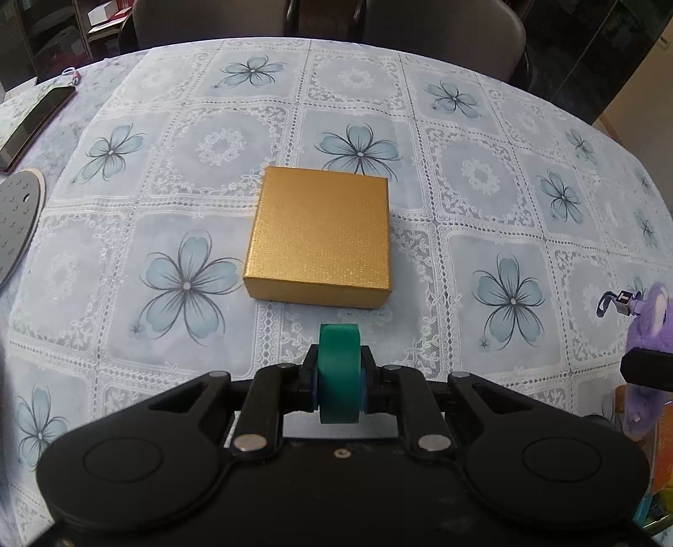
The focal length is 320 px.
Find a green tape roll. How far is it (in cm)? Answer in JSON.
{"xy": [340, 384], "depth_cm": 11.5}
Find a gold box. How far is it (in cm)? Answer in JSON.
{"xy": [319, 240], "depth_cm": 18.2}
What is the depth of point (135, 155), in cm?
22.9
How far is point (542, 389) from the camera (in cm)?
20.4
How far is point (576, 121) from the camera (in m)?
0.40
